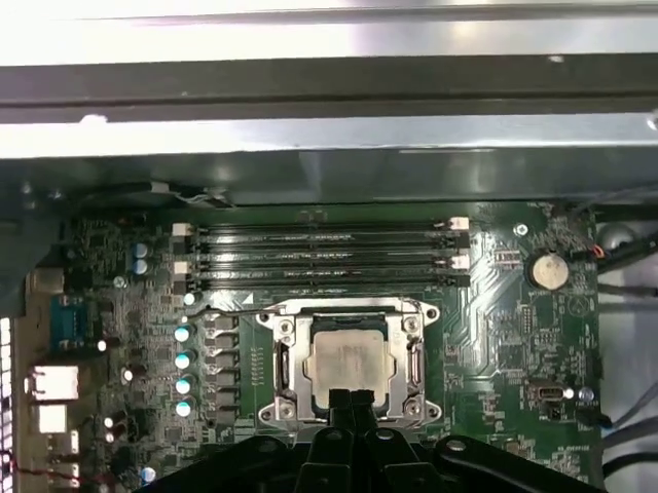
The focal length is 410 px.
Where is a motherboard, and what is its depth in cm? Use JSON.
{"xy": [220, 320], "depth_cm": 22.4}
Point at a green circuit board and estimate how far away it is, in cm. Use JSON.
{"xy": [508, 336], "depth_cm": 23.0}
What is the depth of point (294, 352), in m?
0.224
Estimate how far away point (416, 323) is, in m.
0.225
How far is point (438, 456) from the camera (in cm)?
10.6
